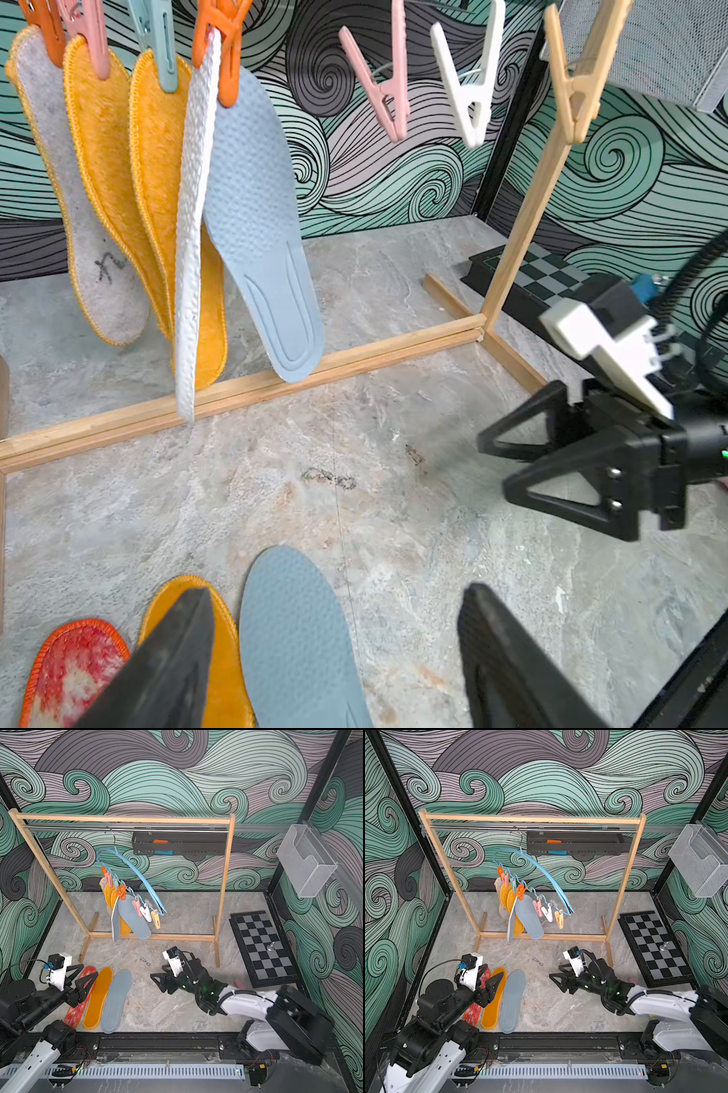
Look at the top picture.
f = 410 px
how much further does the gripper need to advance to be level with the wooden rack located at x=238, y=393 It's 324 mm.
In which lateral direction, left or right, does the wooden rack located at x=238, y=393 sit relative to the gripper? Should be left.
